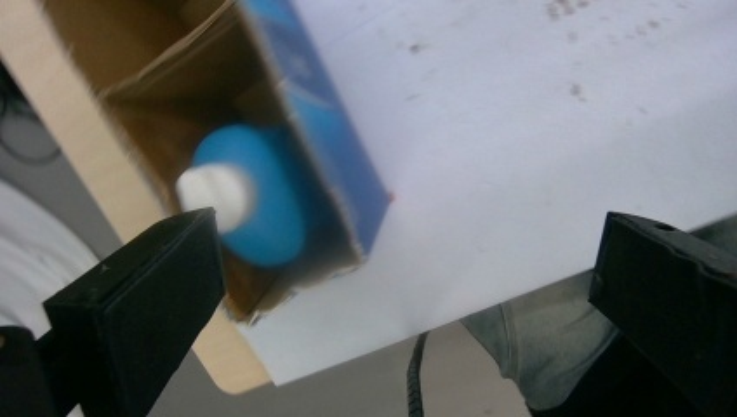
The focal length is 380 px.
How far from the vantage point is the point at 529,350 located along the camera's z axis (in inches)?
18.79

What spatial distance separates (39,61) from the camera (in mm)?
398

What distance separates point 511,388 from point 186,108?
1.174 m

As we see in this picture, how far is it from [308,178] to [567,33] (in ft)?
0.844

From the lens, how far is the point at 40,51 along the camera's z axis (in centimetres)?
39.4

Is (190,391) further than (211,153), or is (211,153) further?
(190,391)

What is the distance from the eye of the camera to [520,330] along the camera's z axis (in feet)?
1.552

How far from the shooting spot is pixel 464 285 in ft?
1.245

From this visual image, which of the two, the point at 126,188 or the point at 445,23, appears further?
the point at 126,188

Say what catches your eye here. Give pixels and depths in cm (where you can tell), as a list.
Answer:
- bottle (252,209): 18.9 cm
- box (322,138)

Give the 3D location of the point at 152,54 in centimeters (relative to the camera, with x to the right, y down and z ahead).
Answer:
(-15.8, -11.2, 27.3)

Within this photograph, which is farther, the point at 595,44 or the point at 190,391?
the point at 190,391

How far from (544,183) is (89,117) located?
1.553 ft

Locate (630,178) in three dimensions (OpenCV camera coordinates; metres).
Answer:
(0.235, -0.028, 0.338)

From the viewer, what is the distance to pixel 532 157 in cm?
34.3

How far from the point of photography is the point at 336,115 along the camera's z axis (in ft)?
0.999

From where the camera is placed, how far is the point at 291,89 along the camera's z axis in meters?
0.201

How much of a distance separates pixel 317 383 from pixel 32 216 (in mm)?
1042
